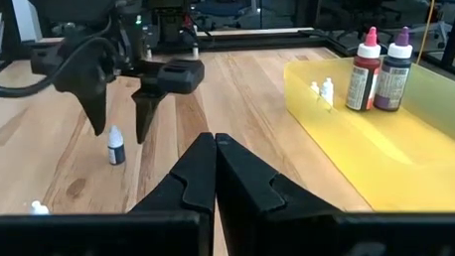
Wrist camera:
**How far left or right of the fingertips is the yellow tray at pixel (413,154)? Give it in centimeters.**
right by 25.4cm

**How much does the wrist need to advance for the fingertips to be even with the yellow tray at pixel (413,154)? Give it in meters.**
0.229m

